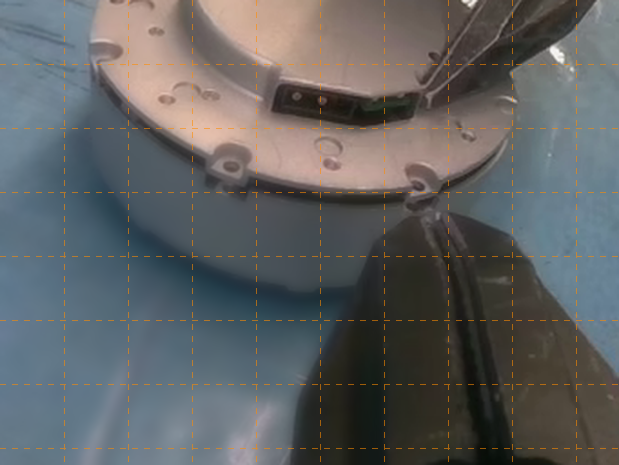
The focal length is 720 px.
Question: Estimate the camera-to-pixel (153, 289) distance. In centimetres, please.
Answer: 14.7 centimeters

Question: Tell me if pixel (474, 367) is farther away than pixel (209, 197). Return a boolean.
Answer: False

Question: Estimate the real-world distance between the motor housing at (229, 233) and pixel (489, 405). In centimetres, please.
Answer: 7.6 centimeters

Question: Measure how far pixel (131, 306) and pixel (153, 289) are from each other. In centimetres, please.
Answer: 0.5 centimeters

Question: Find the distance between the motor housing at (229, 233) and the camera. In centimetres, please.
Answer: 13.2 centimeters

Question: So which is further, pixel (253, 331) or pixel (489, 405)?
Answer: Pixel (253, 331)

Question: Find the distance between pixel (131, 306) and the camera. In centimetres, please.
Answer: 14.4 centimeters

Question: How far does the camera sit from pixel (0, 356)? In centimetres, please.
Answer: 13.2 centimeters

